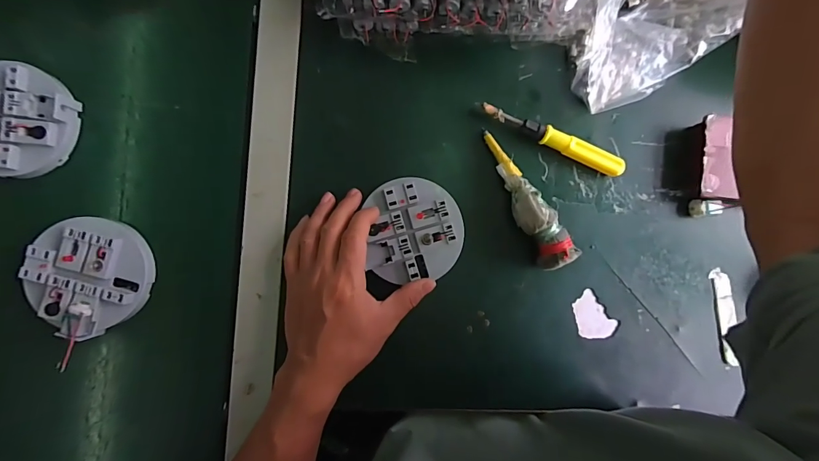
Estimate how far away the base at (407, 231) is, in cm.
36.5
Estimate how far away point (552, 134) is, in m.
0.38
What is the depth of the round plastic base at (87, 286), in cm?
34.6
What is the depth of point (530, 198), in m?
0.36
